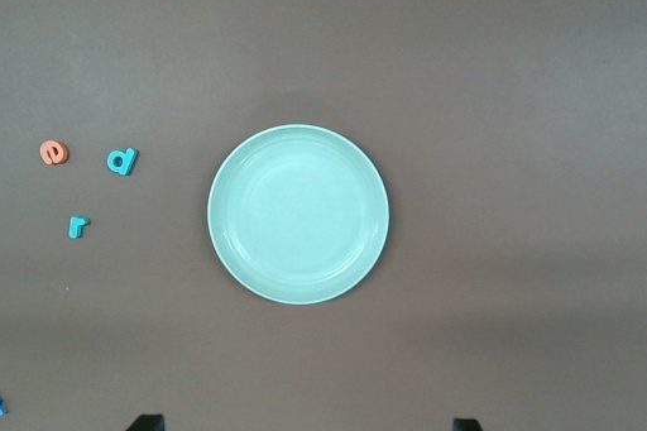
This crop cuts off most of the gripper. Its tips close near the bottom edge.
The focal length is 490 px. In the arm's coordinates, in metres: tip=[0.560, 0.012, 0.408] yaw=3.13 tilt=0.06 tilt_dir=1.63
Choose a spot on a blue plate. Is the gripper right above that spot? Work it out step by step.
Blue plate: pixel (298, 211)
Going straight down, the gripper lands at: (331, 242)
Error right in the image ≈ -0.035 m
Error up in the image ≈ 0.036 m
Image right, in the arm's axes = (cos(yaw), sin(yaw)) = (cos(3.13), sin(3.13)) = (-1.000, 0.012)
Image up, in the arm's axes = (-sin(yaw), cos(yaw)) = (-0.012, -1.000)
Move = error right × image right + error up × image up = -0.035 × (-1.000, 0.012) + 0.036 × (-0.012, -1.000) = (0.035, -0.036) m
New position = tip + move = (0.560, 0.012) + (0.035, -0.036) = (0.595, -0.024) m
Length of the move = √(0.035² + (-0.036)²) = 0.050 m
Lined up (within 0.02 m)? 0.050 ≥ 0.02, so no
